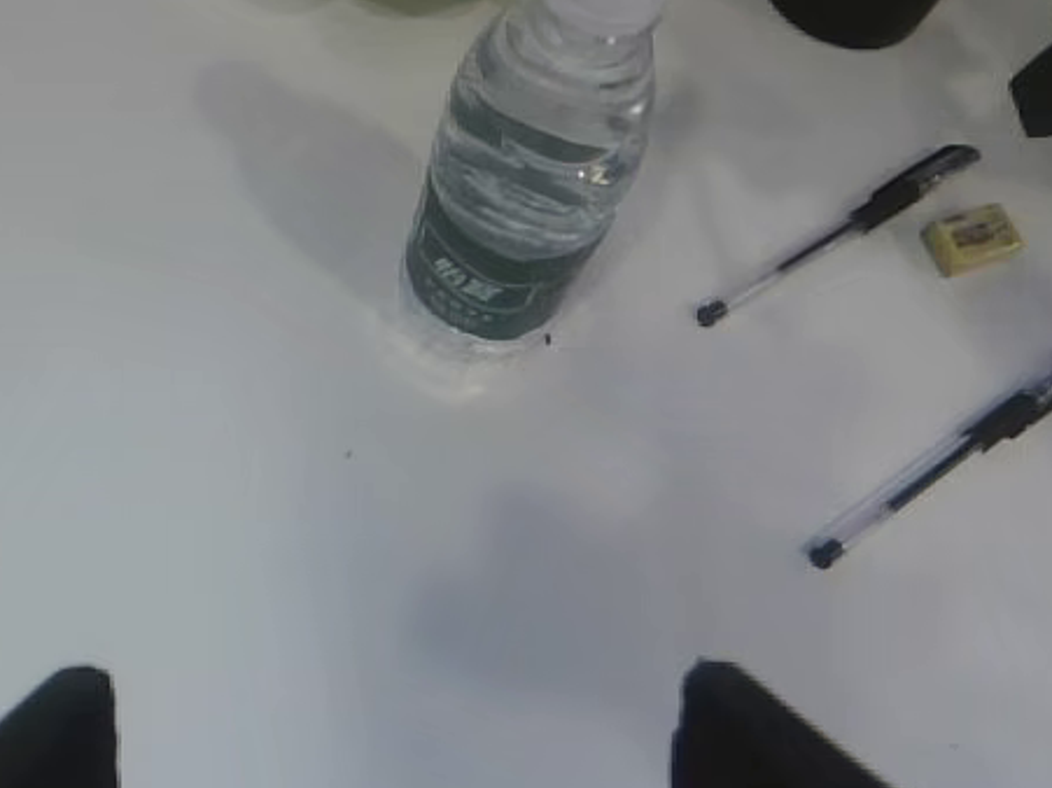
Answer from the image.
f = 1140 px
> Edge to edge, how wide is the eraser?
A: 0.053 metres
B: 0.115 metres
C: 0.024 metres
C
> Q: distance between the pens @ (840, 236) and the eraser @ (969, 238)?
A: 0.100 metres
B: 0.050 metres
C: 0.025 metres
B
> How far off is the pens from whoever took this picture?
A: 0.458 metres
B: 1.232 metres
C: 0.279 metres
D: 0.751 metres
A
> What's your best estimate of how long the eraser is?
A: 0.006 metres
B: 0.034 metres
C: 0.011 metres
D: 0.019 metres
B
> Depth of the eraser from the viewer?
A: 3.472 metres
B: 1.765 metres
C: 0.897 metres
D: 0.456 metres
D
